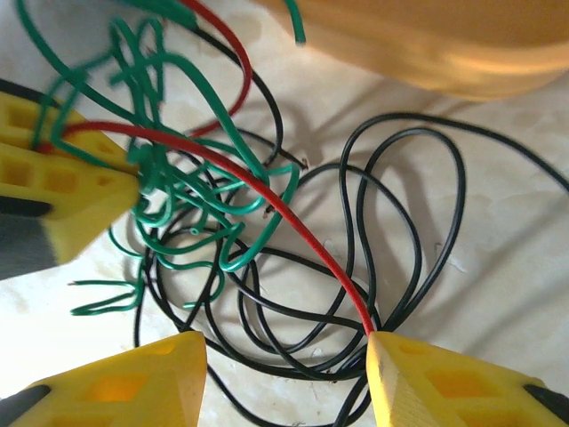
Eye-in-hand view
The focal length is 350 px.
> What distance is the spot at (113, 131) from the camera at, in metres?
~0.102 m
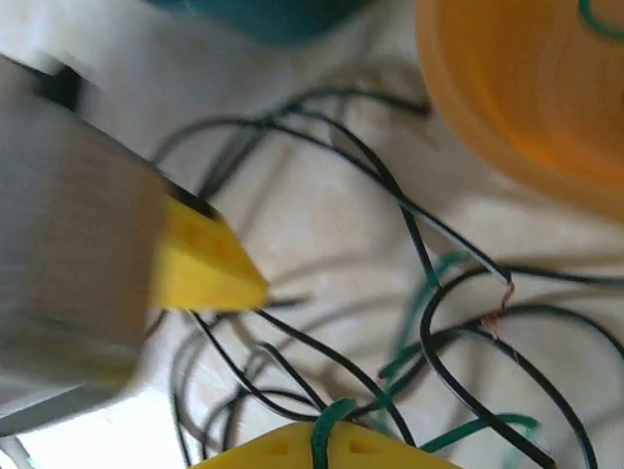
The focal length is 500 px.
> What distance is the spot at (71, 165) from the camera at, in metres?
~0.070 m
